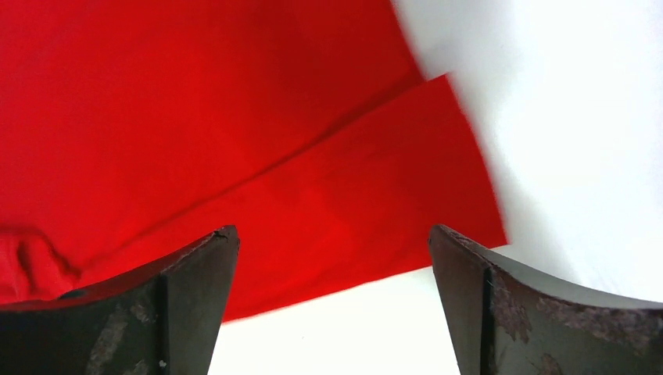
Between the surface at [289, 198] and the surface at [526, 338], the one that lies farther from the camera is the surface at [289, 198].
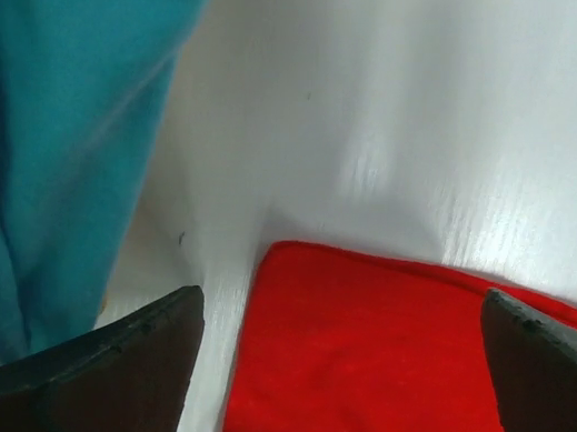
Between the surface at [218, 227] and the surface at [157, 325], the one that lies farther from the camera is the surface at [218, 227].
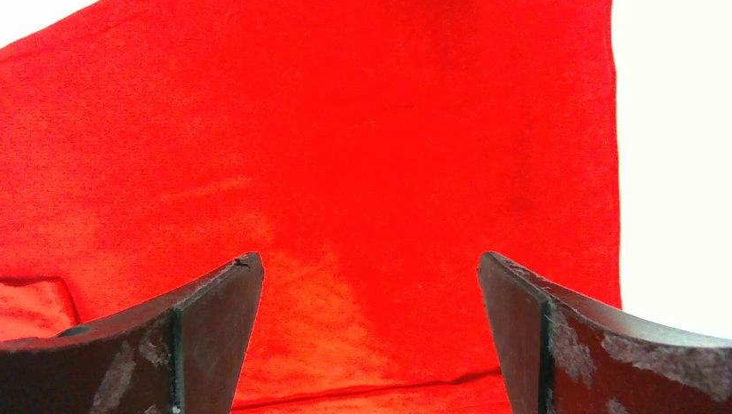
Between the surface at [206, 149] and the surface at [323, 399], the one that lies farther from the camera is the surface at [323, 399].
